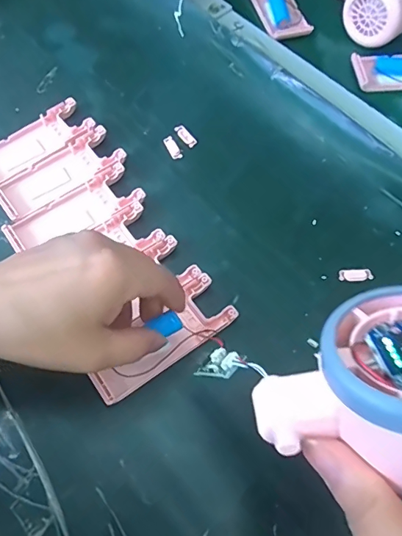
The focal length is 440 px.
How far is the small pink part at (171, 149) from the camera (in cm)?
37.5
